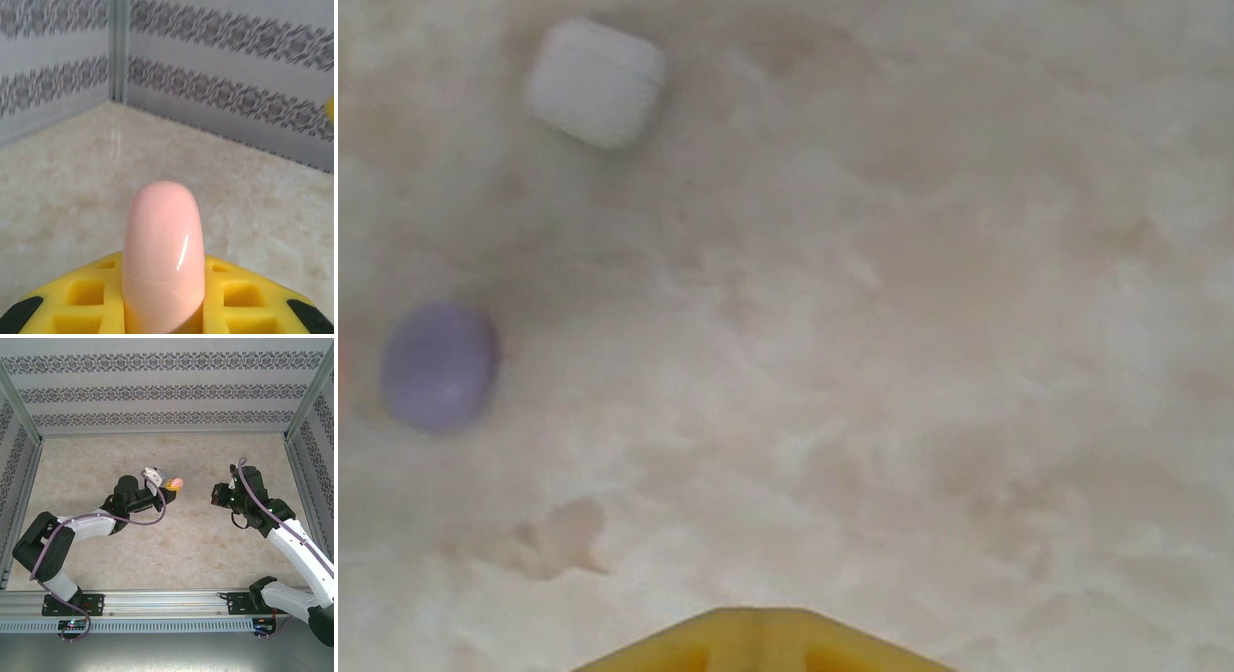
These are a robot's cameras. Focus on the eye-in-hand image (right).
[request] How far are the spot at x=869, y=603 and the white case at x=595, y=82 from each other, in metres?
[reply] 0.214 m
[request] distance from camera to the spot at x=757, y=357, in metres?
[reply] 0.360 m
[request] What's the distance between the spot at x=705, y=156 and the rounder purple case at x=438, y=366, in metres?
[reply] 0.129 m
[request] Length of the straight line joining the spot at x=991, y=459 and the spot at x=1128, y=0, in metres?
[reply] 0.150 m
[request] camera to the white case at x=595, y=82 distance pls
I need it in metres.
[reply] 0.395 m
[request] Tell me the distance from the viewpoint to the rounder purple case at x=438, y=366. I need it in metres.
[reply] 0.399 m
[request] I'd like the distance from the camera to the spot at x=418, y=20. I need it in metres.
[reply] 0.481 m
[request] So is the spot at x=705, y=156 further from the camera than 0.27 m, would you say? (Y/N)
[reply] Y
